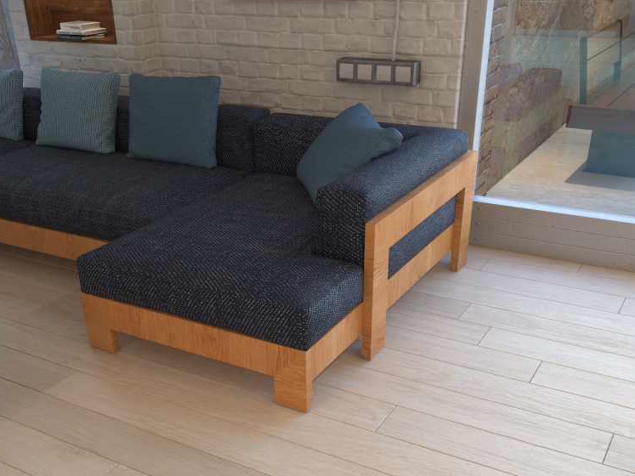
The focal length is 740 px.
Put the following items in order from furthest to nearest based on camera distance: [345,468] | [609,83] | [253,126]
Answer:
[253,126], [609,83], [345,468]

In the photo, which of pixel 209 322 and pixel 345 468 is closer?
pixel 345 468

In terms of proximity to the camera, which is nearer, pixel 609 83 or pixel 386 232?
pixel 386 232

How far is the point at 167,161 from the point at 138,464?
1.92 m

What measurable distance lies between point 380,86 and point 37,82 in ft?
7.24

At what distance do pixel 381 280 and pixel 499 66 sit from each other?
1399 mm

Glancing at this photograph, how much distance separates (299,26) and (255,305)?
6.43 ft

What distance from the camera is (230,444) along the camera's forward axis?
89.6 inches

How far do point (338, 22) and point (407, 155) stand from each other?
1105mm

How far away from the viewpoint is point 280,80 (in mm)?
4053

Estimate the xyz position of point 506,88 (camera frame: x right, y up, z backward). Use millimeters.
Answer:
(856, 663, -3605)

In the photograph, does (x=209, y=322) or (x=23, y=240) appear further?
(x=23, y=240)

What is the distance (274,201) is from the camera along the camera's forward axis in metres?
3.18

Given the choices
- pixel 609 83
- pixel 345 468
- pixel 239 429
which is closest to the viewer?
pixel 345 468

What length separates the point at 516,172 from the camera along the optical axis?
12.1 ft

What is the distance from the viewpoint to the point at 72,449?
7.39 ft

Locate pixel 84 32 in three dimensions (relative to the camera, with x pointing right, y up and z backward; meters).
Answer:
(-1.30, 1.13, -4.33)

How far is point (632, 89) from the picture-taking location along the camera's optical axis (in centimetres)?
336

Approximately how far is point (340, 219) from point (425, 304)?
79 cm

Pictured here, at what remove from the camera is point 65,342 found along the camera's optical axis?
2918mm

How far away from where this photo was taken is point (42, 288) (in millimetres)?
3418

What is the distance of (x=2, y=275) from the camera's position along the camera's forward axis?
3.57 m

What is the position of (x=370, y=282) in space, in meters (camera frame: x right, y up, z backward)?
(0.19, -0.16, -2.65)
